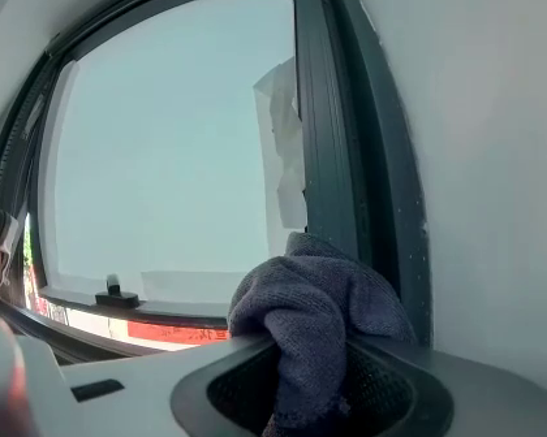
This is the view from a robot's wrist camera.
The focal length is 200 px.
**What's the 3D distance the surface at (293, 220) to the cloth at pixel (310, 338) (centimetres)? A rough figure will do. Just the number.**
18

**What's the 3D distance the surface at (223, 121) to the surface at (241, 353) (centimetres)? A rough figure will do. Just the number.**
36

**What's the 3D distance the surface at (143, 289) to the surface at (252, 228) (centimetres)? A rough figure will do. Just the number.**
27

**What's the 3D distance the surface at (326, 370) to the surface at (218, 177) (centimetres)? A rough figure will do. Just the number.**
32

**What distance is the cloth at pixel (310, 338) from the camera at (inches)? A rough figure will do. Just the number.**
3

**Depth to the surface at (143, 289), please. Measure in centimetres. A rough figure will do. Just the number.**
37

